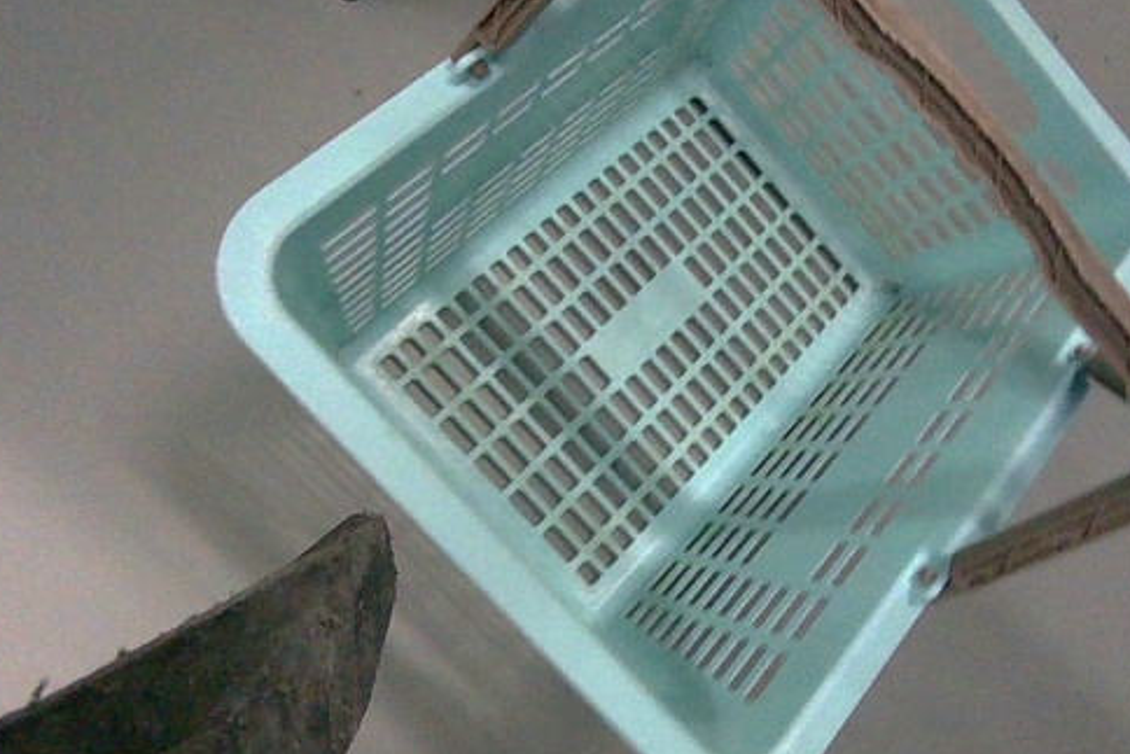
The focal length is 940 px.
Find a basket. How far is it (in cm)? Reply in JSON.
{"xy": [652, 295], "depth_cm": 55.7}
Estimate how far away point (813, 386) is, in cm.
58.6
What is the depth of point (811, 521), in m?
0.457
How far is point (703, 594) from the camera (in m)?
0.467
